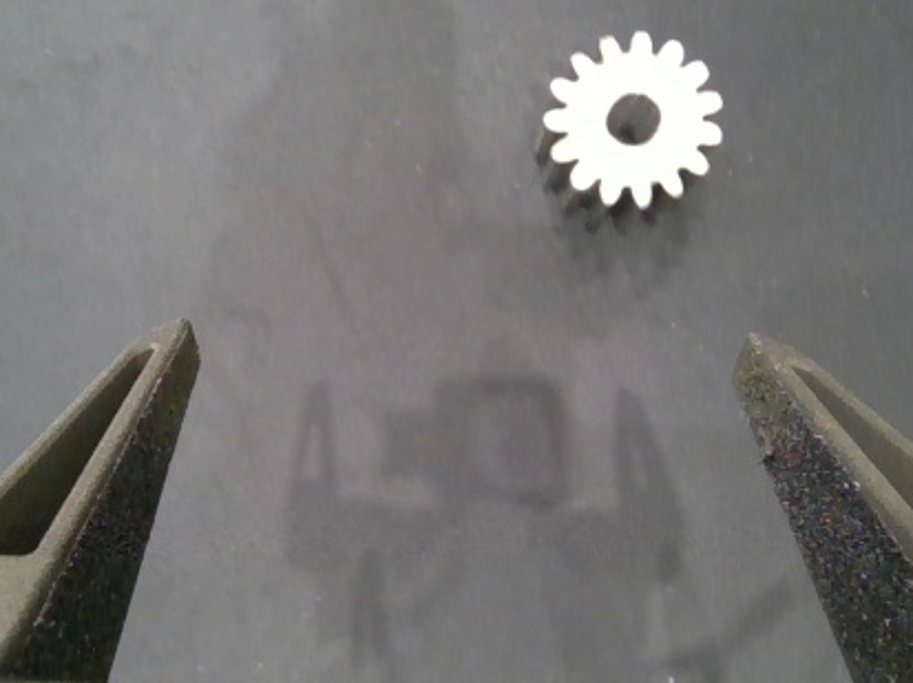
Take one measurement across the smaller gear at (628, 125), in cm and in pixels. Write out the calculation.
Physical size ≈ 4.2 cm
Opposite edges: (601, 55), (654, 191)
Apparent size = √((654 - 601)² + (191 - 55)²) = 146 px
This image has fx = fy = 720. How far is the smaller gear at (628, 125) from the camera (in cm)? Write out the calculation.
Distance from the camera = focal length · physical size / apparent size = 720 · 4.2 / 146 = 20.7 cm
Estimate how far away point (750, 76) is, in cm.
23.3
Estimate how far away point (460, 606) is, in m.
0.242
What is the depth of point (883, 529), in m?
0.083
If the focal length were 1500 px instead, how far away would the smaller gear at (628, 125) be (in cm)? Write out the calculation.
Distance from the camera = focal length · physical size / apparent size = 1500 · 4.2 / 146 = 43.2 cm
